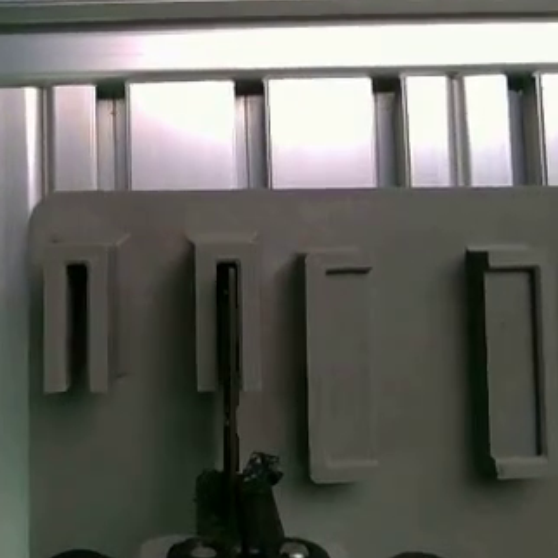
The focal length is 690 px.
wondering how long the grey holder block at pixel column 512, row 305 is That's around 5.9cm.
please estimate depth for the grey holder block at pixel column 512, row 305 Roughly 17.7cm from the viewpoint.
